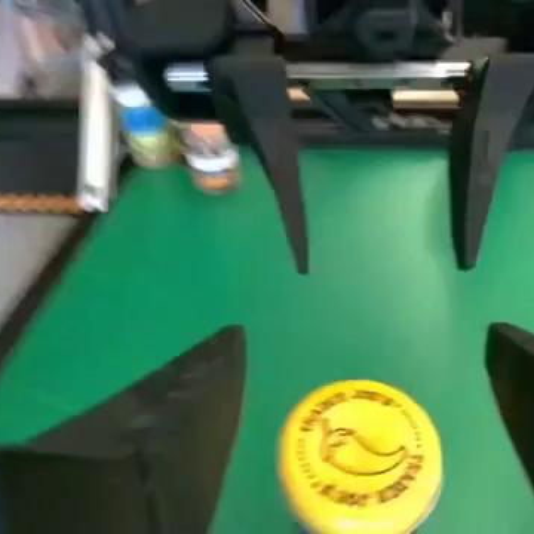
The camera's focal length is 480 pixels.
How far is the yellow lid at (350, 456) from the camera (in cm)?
14.2
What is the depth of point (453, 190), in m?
0.199
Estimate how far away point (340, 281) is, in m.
0.340
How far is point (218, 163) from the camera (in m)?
0.409
